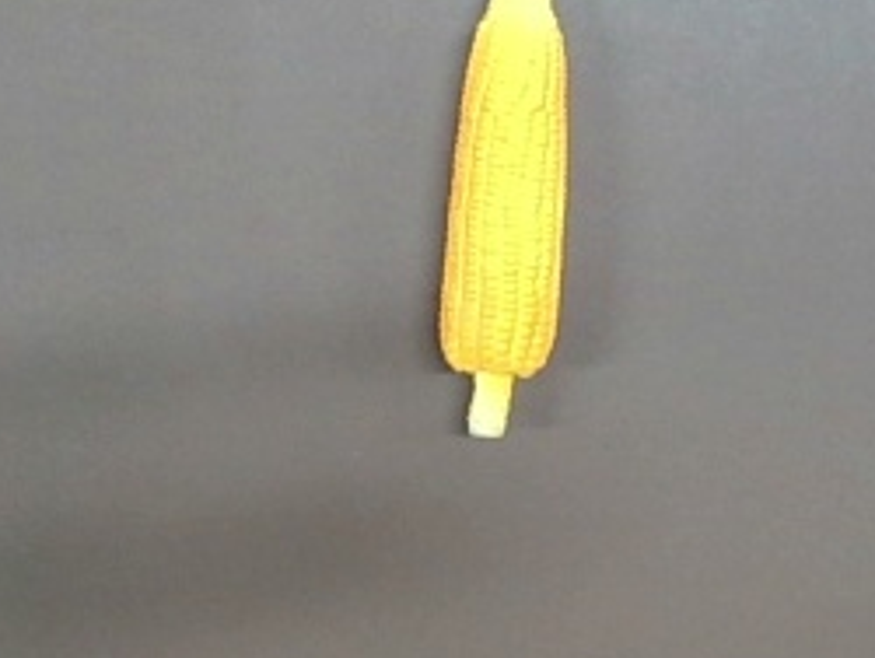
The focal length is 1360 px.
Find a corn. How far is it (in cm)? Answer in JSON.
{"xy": [509, 187], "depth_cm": 55.6}
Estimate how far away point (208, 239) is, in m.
0.608
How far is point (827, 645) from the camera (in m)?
0.635
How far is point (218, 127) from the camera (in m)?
0.600
